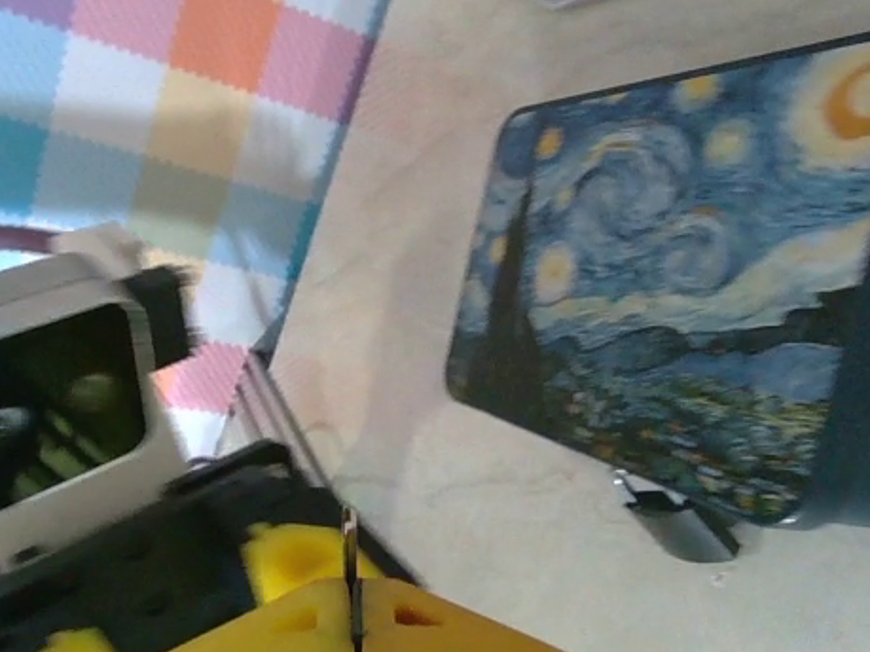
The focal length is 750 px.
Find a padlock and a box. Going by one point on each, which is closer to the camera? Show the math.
Padlock: at (679, 527), depth ≈ 27.0 cm
Box: at (698, 287), depth ≈ 21.9 cm
Comparison: 21.9 < 27.0
Answer: box
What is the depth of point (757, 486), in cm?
19.2
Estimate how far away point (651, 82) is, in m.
0.250
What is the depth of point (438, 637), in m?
0.075
